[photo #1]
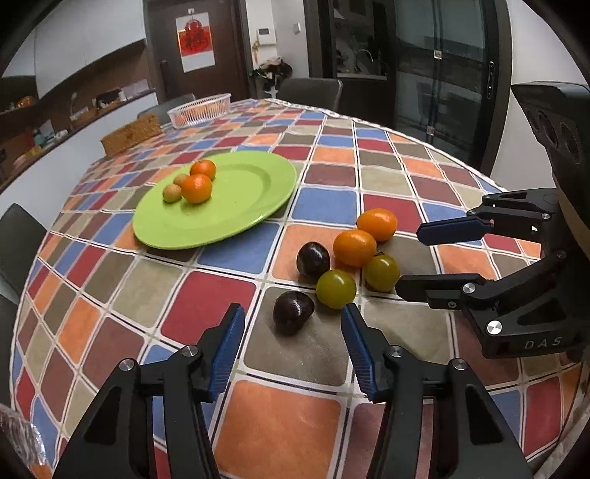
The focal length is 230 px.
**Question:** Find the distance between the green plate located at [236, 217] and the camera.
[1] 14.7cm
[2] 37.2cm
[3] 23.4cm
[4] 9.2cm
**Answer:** 3

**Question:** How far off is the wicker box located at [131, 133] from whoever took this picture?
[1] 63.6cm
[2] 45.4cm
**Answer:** 1

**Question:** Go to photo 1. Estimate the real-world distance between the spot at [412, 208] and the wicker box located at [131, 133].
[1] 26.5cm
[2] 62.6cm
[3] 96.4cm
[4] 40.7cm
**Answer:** 3

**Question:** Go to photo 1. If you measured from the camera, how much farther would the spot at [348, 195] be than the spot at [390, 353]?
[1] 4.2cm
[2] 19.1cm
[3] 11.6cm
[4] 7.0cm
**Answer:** 2

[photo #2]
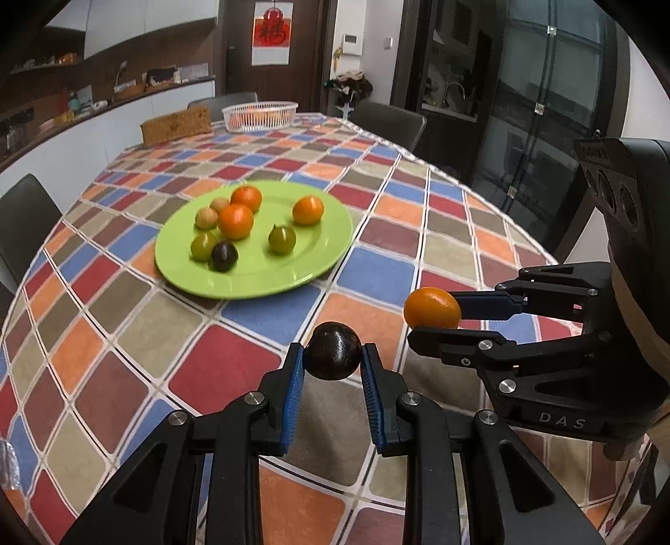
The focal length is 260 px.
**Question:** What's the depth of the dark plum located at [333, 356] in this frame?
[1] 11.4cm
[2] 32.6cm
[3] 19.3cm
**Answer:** 1

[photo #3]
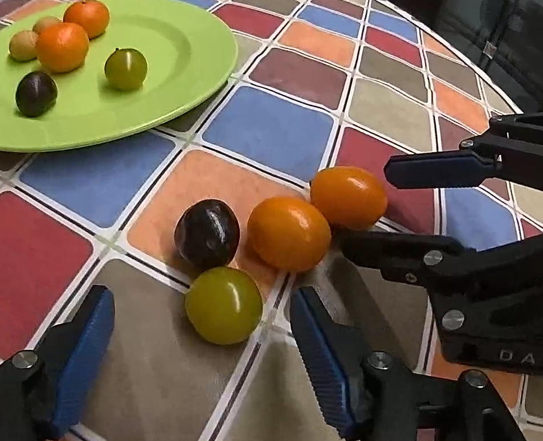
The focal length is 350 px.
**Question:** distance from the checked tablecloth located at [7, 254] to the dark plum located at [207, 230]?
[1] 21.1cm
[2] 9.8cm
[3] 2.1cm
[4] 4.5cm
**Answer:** 2

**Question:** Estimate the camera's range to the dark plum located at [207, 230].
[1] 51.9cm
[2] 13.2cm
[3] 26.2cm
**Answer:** 2

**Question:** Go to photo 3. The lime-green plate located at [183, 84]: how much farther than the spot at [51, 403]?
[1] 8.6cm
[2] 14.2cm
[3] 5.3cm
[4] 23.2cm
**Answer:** 2

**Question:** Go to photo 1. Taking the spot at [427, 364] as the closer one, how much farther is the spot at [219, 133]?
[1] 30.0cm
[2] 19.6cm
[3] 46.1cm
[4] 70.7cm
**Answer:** 3

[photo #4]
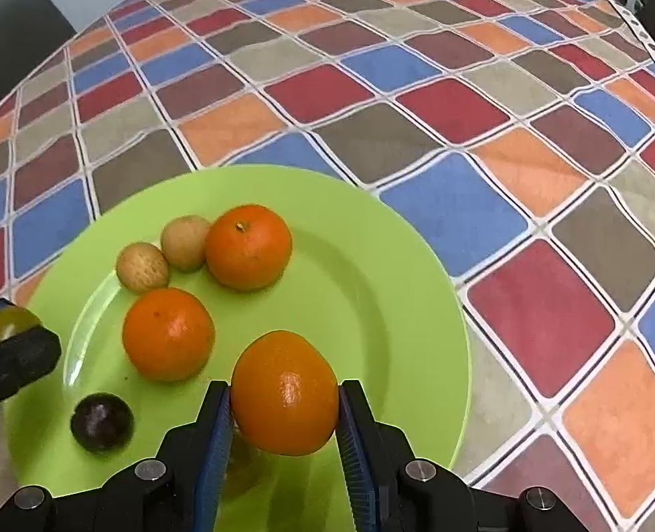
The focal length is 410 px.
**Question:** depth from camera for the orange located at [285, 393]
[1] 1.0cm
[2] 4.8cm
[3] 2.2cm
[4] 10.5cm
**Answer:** 4

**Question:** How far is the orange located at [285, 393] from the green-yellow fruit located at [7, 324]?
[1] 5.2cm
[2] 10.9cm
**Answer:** 2

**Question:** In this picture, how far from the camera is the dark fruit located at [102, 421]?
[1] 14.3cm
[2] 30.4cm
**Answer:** 1

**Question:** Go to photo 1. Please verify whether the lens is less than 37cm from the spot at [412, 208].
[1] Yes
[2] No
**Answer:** 1

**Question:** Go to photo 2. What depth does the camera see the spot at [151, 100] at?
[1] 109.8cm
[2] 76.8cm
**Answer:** 1

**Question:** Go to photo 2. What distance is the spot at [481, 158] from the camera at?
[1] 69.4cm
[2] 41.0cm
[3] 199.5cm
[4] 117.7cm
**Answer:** 4

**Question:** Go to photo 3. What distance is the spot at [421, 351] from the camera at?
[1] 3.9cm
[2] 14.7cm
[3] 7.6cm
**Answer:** 2

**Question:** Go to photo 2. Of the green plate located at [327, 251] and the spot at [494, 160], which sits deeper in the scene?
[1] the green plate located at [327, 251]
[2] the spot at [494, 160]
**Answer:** 2

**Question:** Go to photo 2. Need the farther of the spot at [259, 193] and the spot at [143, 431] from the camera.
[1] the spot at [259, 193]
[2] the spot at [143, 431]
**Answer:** 1

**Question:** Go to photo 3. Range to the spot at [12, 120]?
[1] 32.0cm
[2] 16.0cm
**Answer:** 2

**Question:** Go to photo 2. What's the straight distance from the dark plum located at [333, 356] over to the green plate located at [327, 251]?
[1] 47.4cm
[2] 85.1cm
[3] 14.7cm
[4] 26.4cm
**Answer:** 3

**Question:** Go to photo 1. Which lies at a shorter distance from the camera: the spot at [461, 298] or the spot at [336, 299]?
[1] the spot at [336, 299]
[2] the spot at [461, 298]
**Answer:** 2

